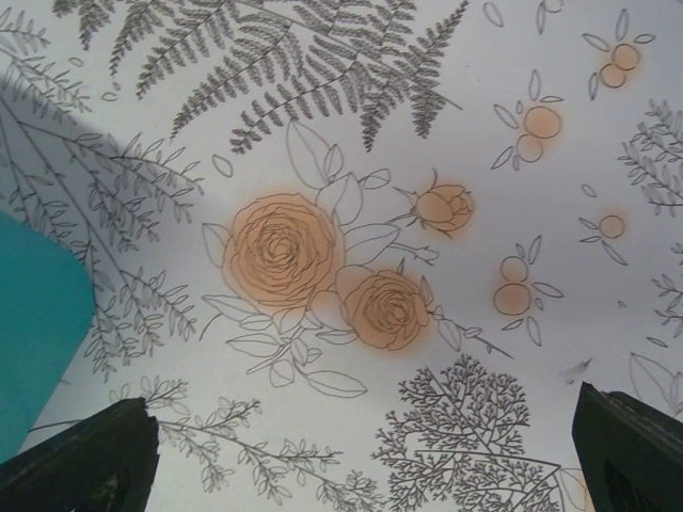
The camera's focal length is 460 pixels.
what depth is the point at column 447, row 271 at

Approximately 155 mm

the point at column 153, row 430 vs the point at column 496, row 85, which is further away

The point at column 496, row 85

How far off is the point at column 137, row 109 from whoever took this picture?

Approximately 161 mm

